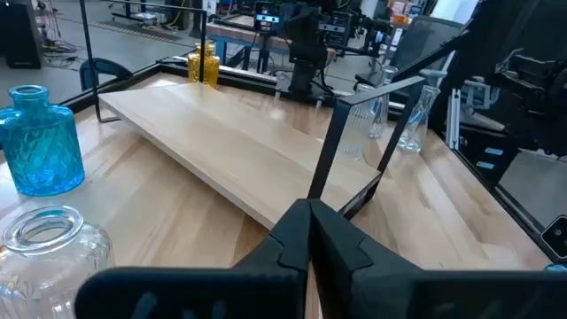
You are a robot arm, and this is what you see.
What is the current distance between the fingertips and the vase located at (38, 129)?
around 30.6 centimetres
